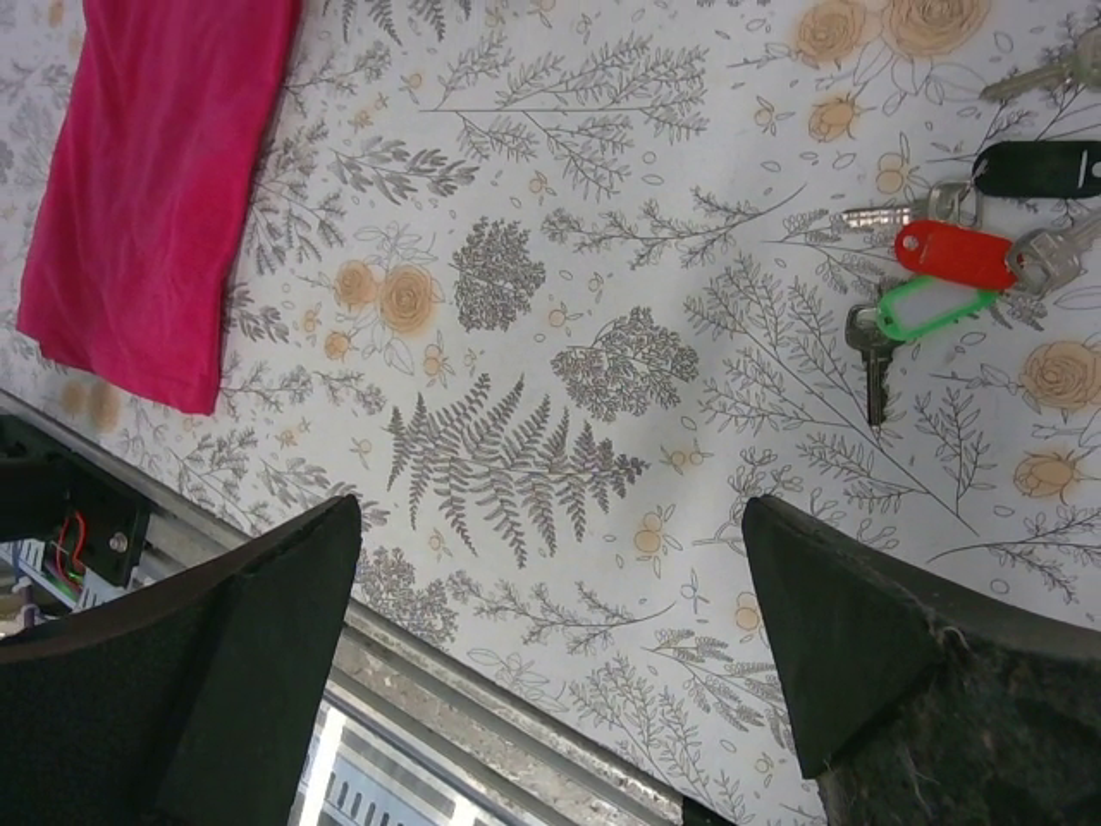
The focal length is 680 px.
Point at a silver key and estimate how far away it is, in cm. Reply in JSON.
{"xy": [1060, 69], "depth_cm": 25.9}
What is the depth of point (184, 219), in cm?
43.6
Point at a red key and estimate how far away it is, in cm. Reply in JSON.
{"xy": [931, 248], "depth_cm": 27.0}
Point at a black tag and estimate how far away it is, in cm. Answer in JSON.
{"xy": [1022, 167], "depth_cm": 26.1}
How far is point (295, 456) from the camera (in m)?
0.43
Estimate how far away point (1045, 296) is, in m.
0.26
